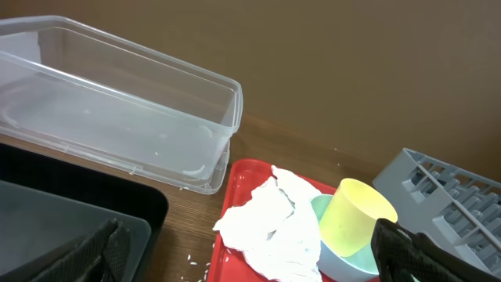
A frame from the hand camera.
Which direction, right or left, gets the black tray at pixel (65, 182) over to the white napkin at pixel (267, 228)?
right
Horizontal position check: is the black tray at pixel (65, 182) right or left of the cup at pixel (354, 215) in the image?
left
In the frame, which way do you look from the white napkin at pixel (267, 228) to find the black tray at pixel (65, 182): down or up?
up
